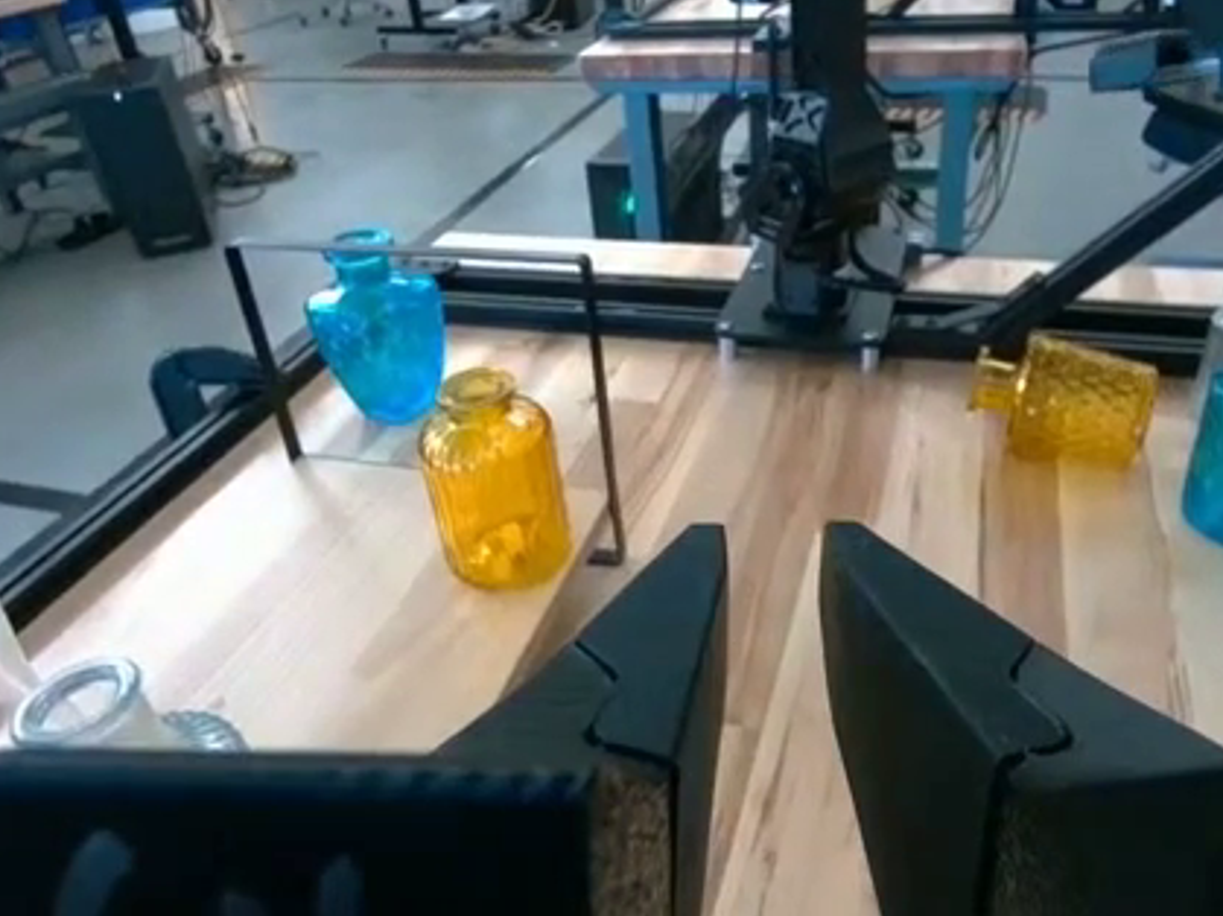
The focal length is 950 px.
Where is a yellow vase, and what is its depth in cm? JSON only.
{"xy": [488, 439], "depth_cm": 41.9}
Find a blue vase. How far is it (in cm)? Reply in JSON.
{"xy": [377, 313], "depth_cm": 62.0}
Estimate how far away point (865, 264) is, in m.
0.705
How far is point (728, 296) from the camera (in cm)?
76.8
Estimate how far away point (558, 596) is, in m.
0.452
